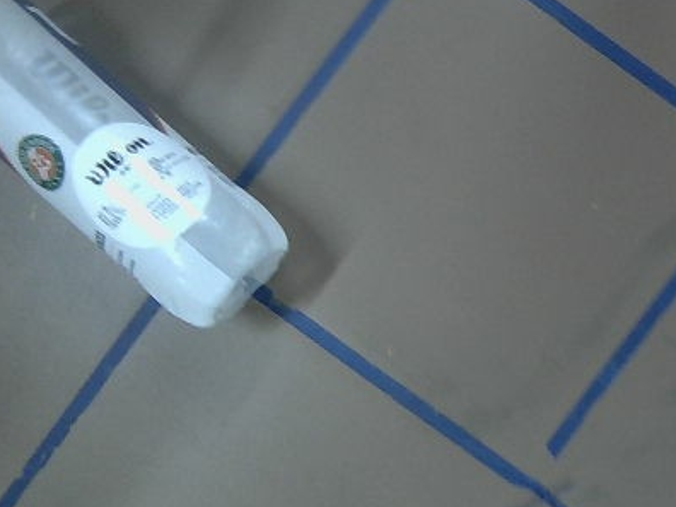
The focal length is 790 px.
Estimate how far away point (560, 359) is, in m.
0.467
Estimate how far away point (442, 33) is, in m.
0.464
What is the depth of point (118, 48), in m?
0.469
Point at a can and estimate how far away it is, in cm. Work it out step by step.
Location: (98, 174)
Edges: (45, 199), (133, 102)
Apparent span = √((133 - 45)² + (199 - 102)²) = 131 px
True span ≈ 6.8 cm
Distance from the camera = focal length × true span / apparent span = 790 × 6.8 / 131 = 41.0 cm
